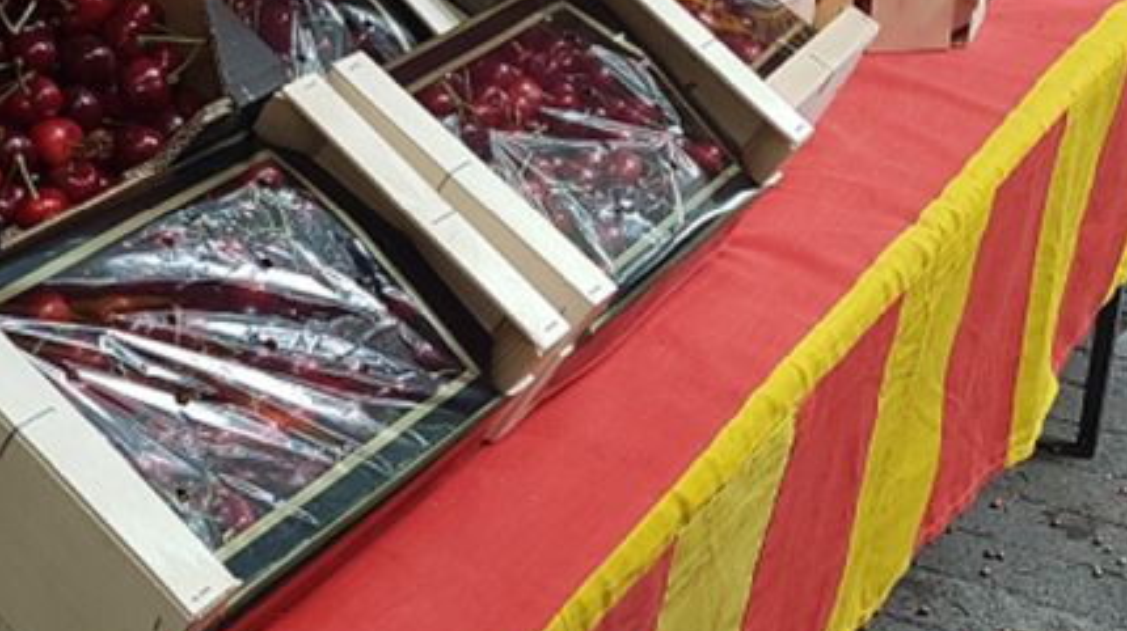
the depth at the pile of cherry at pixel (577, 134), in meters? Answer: Close to 2.08 m.
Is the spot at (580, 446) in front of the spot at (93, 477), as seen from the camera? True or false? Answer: false
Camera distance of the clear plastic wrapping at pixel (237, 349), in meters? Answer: 1.78 m from the camera.
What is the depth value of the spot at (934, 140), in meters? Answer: It's 2.41 m away.
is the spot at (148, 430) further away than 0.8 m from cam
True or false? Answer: true
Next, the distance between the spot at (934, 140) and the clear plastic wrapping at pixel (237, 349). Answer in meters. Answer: About 0.85 m, straight-line.
